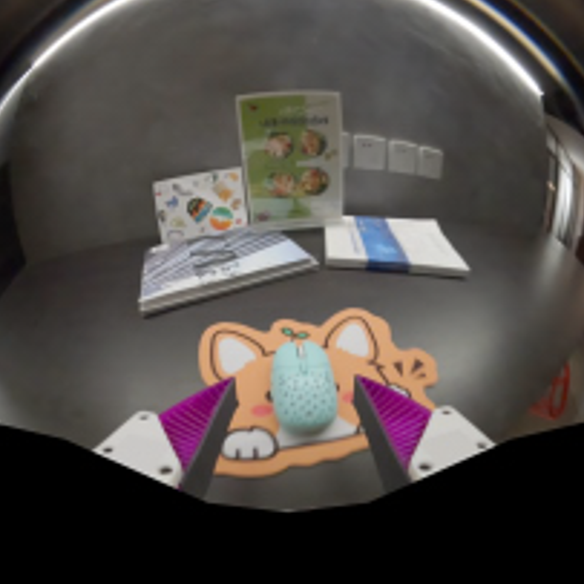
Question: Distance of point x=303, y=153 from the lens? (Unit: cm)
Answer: I'd say 46.7 cm.

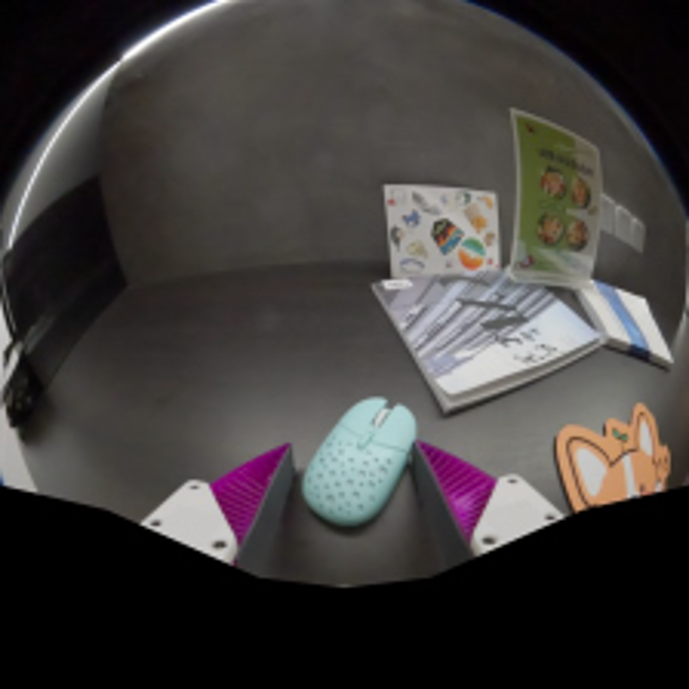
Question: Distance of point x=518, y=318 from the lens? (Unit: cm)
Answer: I'd say 30.3 cm.

